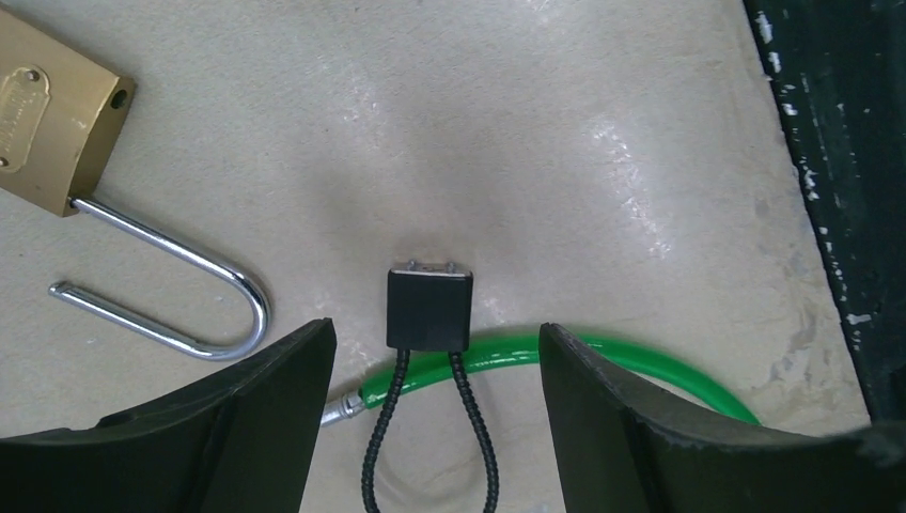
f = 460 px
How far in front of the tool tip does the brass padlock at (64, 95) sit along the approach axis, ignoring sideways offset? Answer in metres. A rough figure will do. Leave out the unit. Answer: 0.06
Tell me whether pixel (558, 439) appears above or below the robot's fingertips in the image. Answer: below
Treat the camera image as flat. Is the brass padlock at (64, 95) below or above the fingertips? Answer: above
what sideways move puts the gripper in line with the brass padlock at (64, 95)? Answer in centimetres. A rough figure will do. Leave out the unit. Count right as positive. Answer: -12
